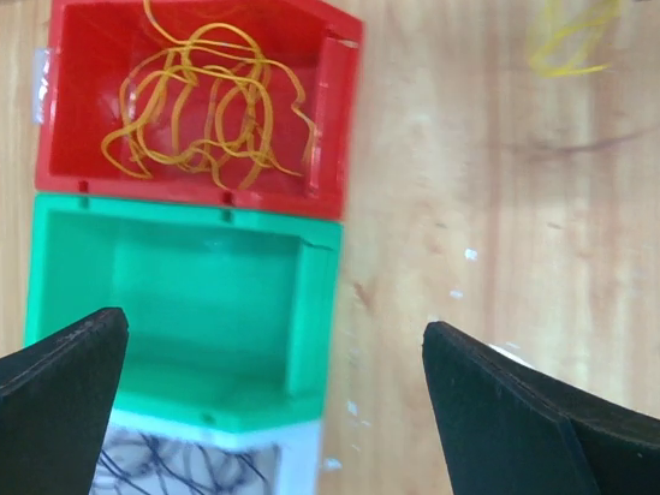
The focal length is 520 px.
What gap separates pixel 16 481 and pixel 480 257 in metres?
0.29

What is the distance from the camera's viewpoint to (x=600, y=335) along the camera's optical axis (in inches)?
12.82

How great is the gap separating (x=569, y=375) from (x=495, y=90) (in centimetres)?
18.0

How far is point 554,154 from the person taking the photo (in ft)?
1.08

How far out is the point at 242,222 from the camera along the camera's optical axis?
275 millimetres

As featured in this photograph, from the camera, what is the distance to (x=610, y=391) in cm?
32.5

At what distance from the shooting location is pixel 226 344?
35.5 centimetres

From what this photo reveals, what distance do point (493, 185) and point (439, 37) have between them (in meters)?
0.10

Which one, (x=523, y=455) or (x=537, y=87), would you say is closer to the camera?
(x=523, y=455)

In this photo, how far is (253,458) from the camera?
13.80 inches

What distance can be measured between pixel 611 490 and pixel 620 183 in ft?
0.97

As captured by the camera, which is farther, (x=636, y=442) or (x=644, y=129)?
(x=644, y=129)

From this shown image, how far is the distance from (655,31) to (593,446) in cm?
32.8

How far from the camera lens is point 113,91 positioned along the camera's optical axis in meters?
0.34

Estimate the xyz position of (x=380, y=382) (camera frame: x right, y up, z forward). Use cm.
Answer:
(3.2, -8.9, 34.4)

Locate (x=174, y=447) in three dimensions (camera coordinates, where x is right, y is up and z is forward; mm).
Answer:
(-112, -144, 360)

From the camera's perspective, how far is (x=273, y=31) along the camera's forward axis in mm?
309

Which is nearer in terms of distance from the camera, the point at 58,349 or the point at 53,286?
the point at 58,349

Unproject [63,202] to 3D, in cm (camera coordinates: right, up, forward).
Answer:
(-15.8, 2.7, 29.2)

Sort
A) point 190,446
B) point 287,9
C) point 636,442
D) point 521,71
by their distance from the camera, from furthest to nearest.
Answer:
1. point 190,446
2. point 521,71
3. point 287,9
4. point 636,442

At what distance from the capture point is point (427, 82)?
339 millimetres

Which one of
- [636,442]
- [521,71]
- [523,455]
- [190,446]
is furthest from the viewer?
[190,446]

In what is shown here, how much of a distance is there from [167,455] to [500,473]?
320mm
